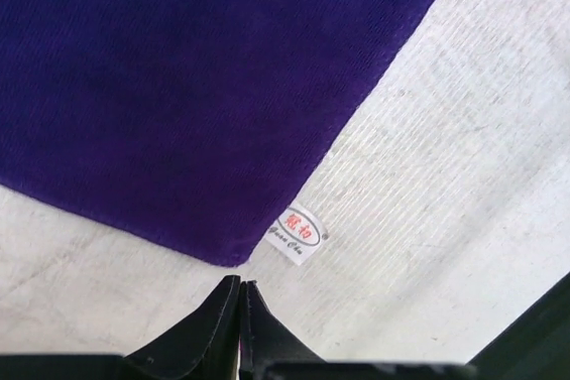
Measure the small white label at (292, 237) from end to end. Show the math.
Physical size ≈ 2.3 cm
Opposite edges: (281, 251), (313, 216)
Size in the image = √((313 - 281)² + (251 - 216)²) = 47 px
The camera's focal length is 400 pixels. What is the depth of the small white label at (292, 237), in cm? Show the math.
Depth = focal length × physical size / size in the image = 400 × 2.3 / 47 = 19.6 cm
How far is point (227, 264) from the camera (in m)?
0.189
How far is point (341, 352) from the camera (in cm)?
23.7
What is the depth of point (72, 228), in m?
0.167
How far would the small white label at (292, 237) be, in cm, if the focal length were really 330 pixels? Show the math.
Depth = focal length × physical size / size in the image = 330 × 2.3 / 47 = 16.1 cm
